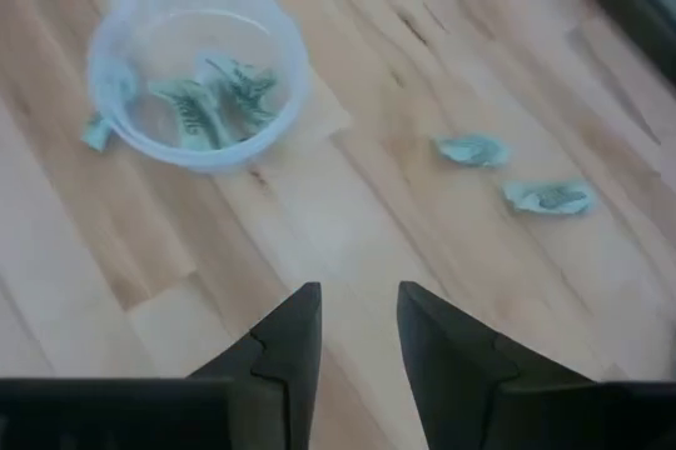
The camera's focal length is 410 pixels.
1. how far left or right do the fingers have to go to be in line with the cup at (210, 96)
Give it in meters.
0.076 m to the left
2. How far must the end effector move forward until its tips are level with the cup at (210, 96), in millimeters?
151 mm
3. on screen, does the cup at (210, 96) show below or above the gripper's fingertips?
above
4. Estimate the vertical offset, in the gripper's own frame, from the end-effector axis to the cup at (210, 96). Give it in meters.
0.044 m up
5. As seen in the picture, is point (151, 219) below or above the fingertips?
above
